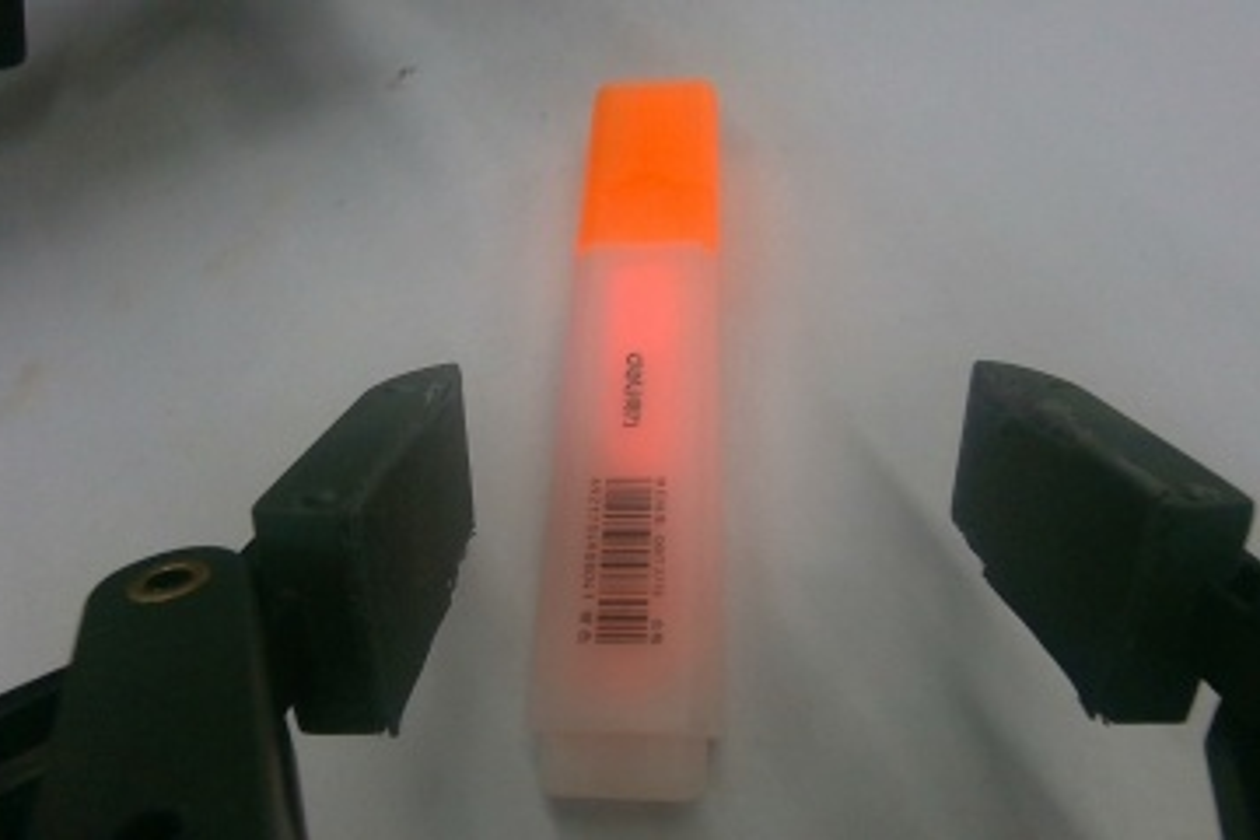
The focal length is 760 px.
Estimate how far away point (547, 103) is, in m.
0.165
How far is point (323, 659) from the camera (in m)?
0.068
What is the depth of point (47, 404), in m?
0.137
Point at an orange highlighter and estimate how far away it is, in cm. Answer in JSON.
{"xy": [628, 663], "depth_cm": 9.5}
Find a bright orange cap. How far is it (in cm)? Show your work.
Pixel: (652, 134)
Edges: (589, 166), (715, 166)
Size in pixels = 715 - 589 = 126 px
Real size ≈ 2.2 cm
Distance = focal length * real size / size in pixels = 760 * 2.2 / 126 = 13.3 cm
